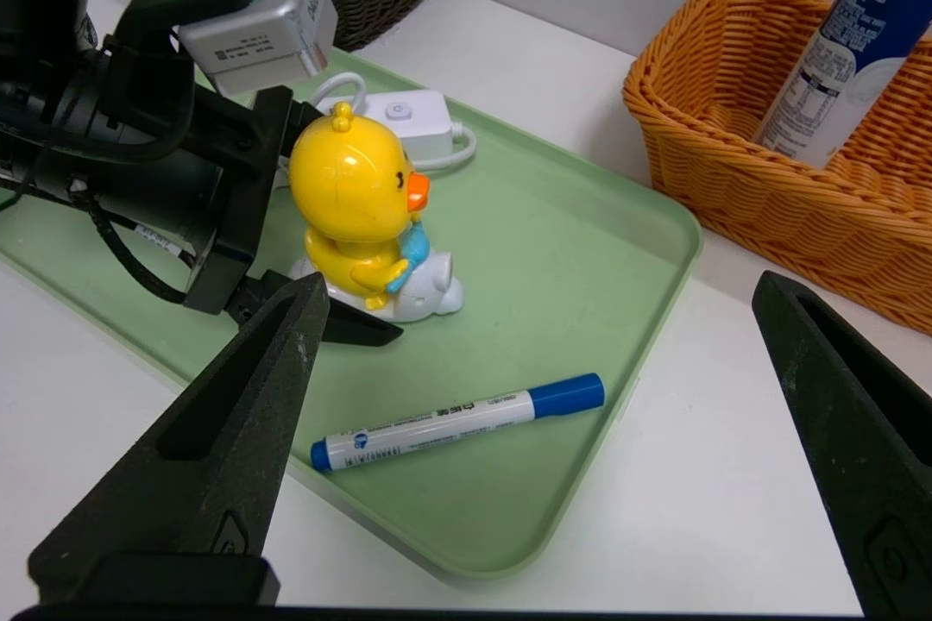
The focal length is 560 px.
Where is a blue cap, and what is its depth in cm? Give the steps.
Position in the image: (572, 395)
Endpoints: (533, 405), (603, 387)
Size in pixels = √((603 - 533)² + (405 - 387)²) = 72 px
Physical size ≈ 3.7 cm
Distance = focal length × physical size / size in pixels = 560 × 3.7 / 72 = 28.8 cm
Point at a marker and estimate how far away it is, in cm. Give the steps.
Position in the image: (357, 447)
Endpoints: (311, 458), (604, 388)
Size in pixels = √((604 - 311)² + (458 - 388)²) = 301 px
Physical size ≈ 14.5 cm
Distance = focal length × physical size / size in pixels = 560 × 14.5 / 301 = 27.0 cm
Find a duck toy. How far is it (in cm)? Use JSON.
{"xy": [357, 184], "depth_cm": 22.7}
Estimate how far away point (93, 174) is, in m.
0.209
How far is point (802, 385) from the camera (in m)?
0.097
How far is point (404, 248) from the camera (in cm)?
27.5
